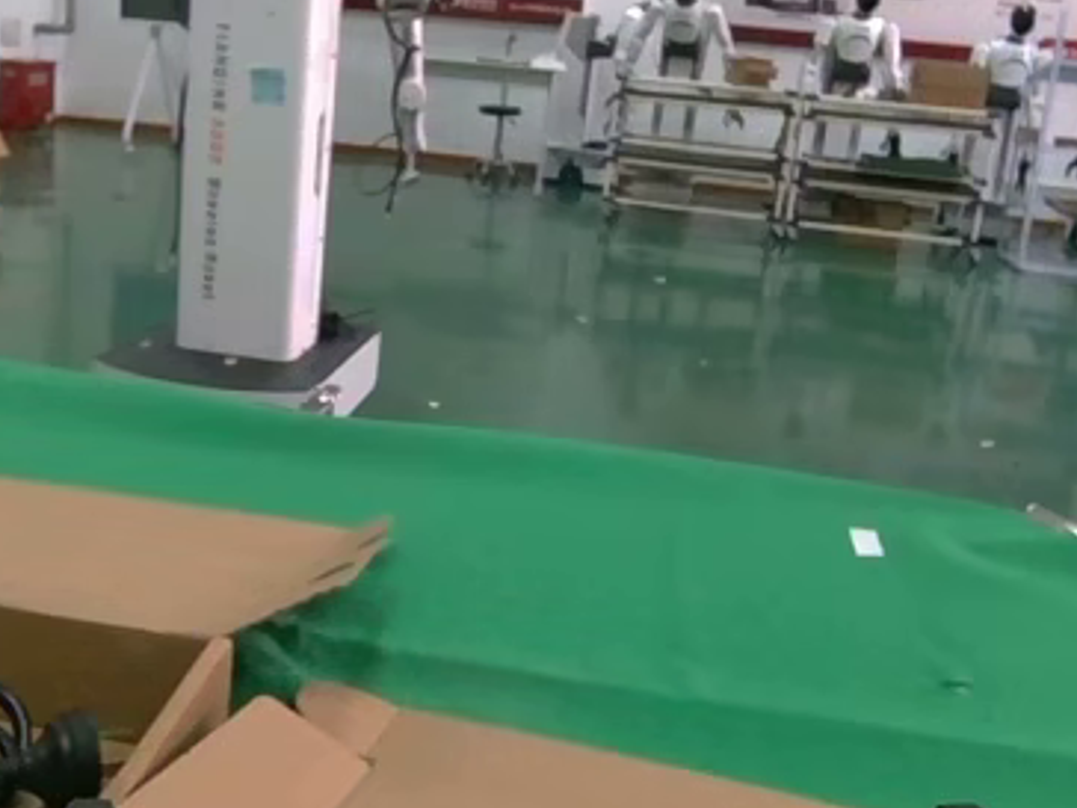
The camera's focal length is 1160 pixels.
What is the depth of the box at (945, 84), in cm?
535.7
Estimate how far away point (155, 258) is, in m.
4.58
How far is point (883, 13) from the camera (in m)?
6.02
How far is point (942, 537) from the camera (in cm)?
70.0
